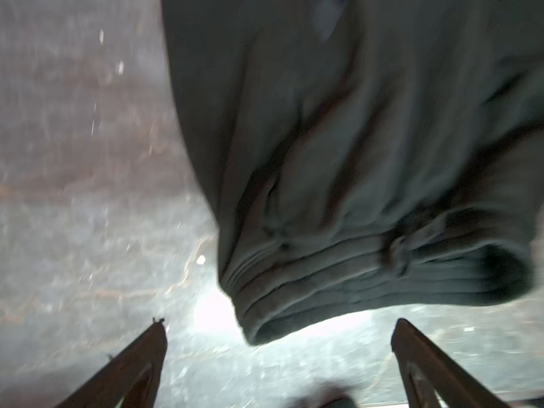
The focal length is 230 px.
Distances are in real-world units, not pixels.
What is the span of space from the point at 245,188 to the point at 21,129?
199 mm

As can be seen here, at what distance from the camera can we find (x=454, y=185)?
0.240 meters

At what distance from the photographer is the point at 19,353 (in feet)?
0.685

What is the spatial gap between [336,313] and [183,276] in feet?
0.516

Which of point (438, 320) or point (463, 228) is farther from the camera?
point (438, 320)

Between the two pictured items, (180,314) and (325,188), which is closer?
(325,188)

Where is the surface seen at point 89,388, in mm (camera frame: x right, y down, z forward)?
(-50, 48, 65)

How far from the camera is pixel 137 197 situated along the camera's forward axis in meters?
0.220

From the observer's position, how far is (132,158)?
0.716 ft

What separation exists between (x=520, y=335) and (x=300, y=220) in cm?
33.8

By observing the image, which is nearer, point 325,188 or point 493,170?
point 325,188

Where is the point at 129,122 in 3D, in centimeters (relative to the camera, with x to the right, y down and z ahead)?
(-13.2, -7.0, 21.7)

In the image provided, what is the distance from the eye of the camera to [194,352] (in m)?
0.229

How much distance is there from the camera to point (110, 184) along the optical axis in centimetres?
21.6

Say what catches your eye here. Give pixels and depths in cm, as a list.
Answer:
- black shorts (362, 159): 20.3 cm
- table (213, 310): 23.1 cm

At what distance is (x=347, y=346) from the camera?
25.1cm

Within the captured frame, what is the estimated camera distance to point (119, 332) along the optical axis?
0.219 m

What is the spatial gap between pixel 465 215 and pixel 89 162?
35.8cm
